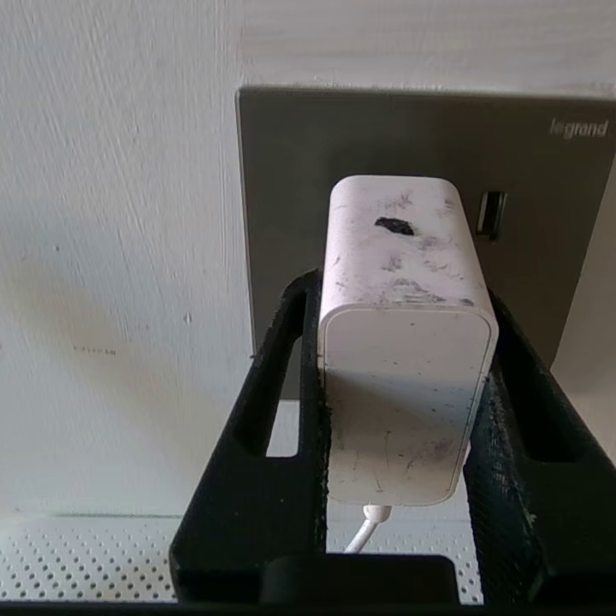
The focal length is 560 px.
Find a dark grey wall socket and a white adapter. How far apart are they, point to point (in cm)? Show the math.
Dark grey wall socket: pixel (307, 171), depth ≈ 13.3 cm
White adapter: pixel (405, 341), depth ≈ 9.3 cm
Difference across the image ≈ 4.3 cm
Depth difference = 13.3 - 9.3 = 4.0 cm
Distance = √(difference across the image² + depth difference²) = √(4.3² + 4.0²) = 5.9 cm
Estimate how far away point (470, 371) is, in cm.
9.6
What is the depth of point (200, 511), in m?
0.072
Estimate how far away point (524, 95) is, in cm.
13.0
